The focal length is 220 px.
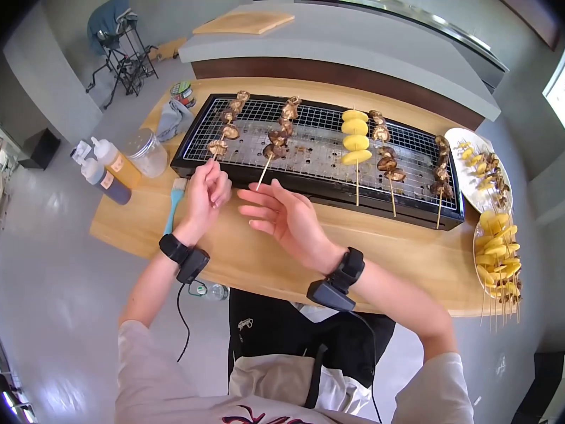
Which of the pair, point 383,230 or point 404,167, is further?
point 404,167

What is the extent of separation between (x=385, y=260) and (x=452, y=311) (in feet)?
0.611

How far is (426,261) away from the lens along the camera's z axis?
1.144 ft

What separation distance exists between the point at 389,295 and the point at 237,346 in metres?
0.420

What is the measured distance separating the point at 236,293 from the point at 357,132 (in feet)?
1.605

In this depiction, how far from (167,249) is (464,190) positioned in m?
0.657

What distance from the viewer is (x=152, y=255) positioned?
1.247ft

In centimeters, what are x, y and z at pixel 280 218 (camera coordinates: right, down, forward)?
(-0.4, 1.1, 34.0)

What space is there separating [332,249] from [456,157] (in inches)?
19.18

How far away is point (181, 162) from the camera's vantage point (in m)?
0.405

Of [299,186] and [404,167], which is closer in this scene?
[299,186]

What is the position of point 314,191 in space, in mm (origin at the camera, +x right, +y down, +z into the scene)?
(56, -37, 377)

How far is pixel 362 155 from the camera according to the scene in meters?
0.347

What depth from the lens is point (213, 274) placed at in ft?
1.217

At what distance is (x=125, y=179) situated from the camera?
43.0 centimetres

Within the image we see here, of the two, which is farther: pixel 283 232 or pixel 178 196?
pixel 178 196

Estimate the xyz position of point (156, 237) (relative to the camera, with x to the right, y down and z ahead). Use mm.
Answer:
(-264, 51, 397)

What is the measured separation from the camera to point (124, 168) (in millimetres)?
407

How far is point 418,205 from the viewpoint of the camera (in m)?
0.332

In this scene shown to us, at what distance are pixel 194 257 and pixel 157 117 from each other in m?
0.475

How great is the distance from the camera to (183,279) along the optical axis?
0.345m
